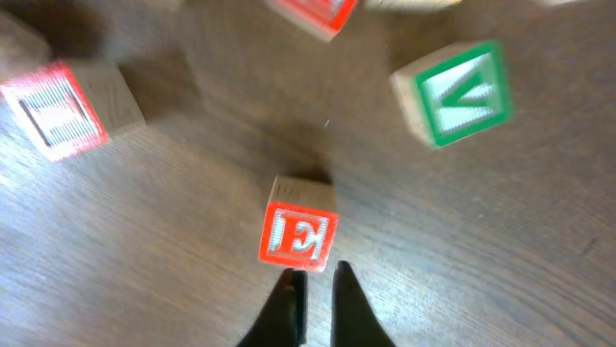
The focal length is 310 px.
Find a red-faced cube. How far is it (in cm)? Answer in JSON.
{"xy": [300, 225], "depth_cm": 13.3}
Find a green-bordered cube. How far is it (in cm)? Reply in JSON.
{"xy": [452, 86], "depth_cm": 11.2}
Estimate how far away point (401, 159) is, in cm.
15.4
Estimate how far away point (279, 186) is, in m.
0.147
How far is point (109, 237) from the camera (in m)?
0.173
